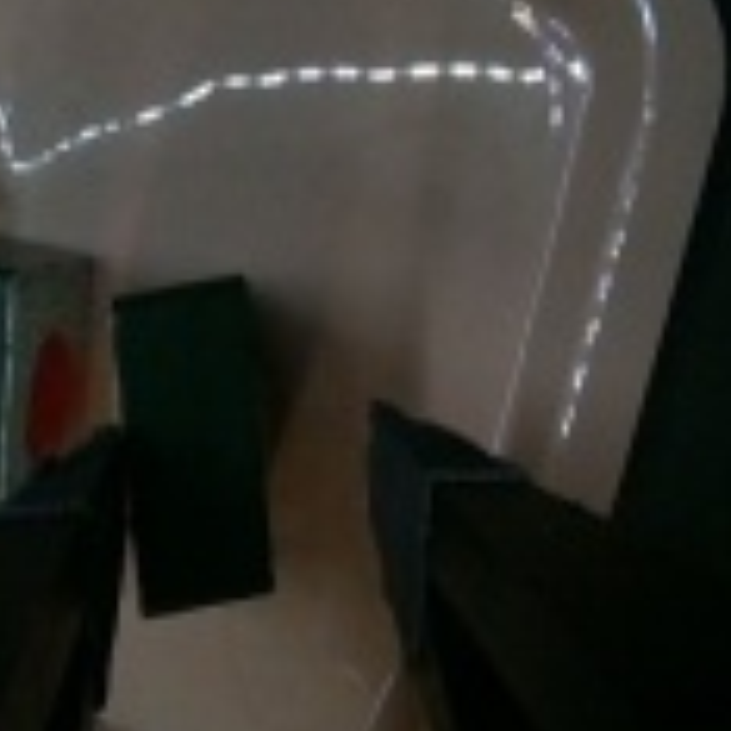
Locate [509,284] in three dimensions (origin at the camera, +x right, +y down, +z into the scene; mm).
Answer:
(24, -11, 177)

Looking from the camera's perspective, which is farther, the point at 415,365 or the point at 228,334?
the point at 415,365

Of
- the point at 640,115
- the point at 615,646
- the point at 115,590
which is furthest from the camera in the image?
the point at 640,115

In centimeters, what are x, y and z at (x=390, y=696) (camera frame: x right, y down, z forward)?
(0.4, 4.5, 18.1)

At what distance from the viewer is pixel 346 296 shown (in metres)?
0.18

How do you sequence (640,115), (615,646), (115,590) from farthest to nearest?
1. (640,115)
2. (115,590)
3. (615,646)

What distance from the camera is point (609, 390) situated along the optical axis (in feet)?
0.56

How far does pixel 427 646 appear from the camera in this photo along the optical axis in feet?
0.41

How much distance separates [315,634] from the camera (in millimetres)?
181

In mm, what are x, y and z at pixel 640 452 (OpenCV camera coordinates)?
(46, 11, 178)

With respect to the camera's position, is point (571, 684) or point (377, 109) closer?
point (571, 684)

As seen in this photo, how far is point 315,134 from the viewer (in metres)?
0.18

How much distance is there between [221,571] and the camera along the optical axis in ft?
0.48

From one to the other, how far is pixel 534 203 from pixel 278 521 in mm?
62

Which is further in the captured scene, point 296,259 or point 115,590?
point 296,259

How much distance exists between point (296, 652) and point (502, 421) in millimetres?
49

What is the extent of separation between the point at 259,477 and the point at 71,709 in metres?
0.04

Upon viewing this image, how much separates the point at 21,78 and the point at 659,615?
0.456 feet

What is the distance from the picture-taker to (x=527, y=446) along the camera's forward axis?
0.573ft

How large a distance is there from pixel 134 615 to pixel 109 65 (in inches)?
3.08

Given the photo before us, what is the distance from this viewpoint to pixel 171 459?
0.15 meters

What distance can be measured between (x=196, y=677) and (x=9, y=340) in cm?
6.6

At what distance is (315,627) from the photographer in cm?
18.1
